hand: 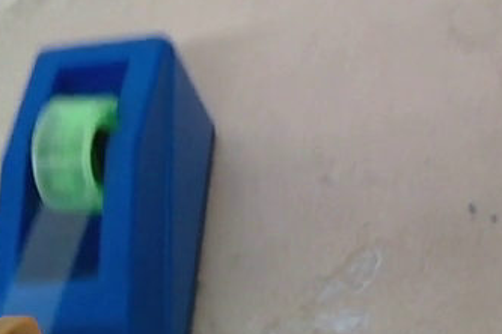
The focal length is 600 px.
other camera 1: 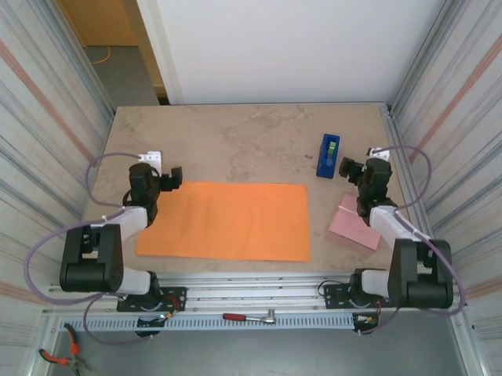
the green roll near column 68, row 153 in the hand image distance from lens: 19.9 cm
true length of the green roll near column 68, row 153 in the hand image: 4.2 cm
